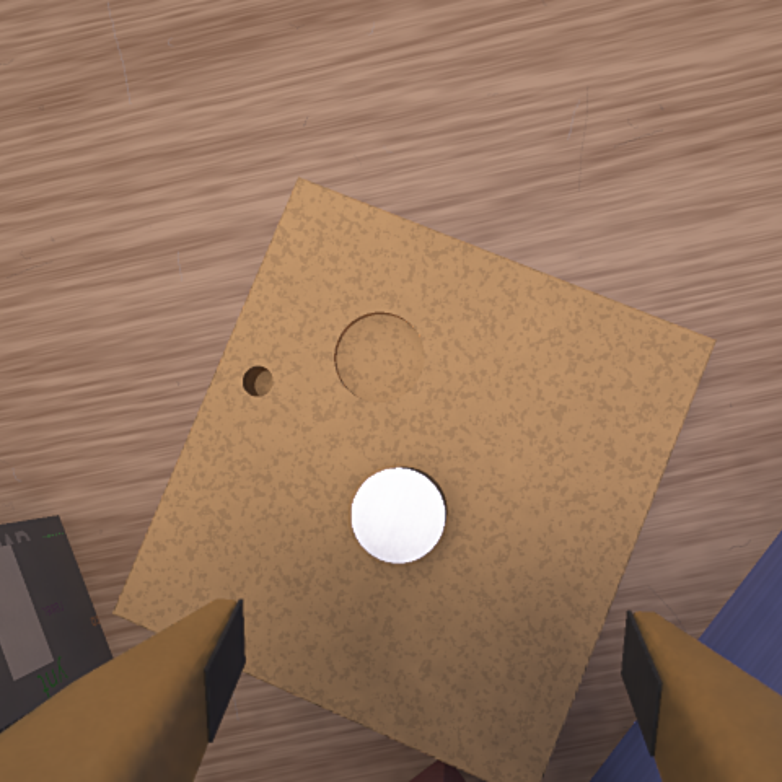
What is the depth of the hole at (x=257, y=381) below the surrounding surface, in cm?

roughly 1.0 cm

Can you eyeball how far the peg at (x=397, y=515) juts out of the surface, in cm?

roughly 1.4 cm

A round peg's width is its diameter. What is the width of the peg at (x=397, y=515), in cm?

roughly 1.9 cm

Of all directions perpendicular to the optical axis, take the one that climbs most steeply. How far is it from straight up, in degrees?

roughly 83 degrees

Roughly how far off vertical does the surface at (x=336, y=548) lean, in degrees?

roughly 90 degrees

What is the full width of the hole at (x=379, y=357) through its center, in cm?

roughly 2.1 cm

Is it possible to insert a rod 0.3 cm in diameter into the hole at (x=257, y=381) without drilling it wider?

yep

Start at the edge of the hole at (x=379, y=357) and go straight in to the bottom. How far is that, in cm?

roughly 0.3 cm

